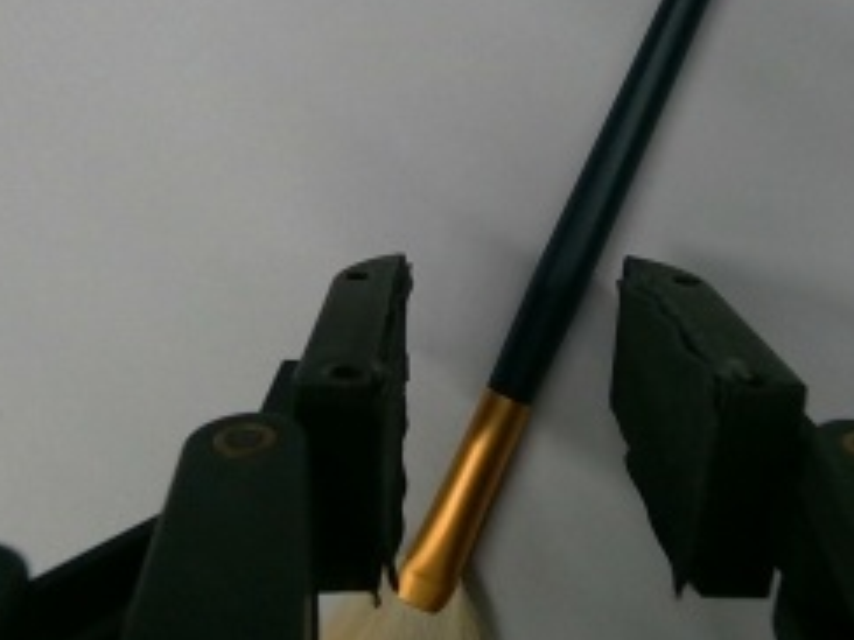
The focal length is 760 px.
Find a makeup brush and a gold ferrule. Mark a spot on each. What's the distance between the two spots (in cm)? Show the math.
Makeup brush: pixel (407, 638), depth ~ 11.7 cm
Gold ferrule: pixel (435, 564), depth ~ 11.7 cm
Gap across the image ~ 1.2 cm
Depth gap = 11.7 - 11.7 = 0.0 cm
Distance = sqrt(gap across the image**2 + depth gap**2) = sqrt(1.2**2 + 0.0**2) = 1.2 cm
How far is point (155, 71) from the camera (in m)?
0.139
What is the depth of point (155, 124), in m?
0.138
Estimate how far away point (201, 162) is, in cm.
13.5
